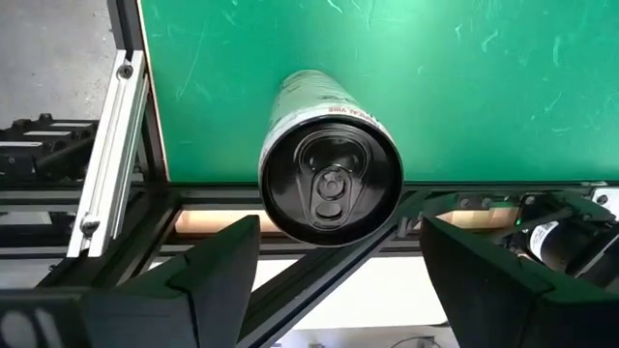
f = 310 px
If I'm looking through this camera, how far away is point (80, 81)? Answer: 93.9 cm
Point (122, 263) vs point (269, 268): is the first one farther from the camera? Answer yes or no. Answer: no
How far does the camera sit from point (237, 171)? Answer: 26.6 cm
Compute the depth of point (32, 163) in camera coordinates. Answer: 26.1 cm
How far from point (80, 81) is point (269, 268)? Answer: 99.2 cm
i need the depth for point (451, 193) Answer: 27.3 cm
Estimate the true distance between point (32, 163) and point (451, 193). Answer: 35.8 cm
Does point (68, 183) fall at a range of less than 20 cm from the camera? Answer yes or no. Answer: no
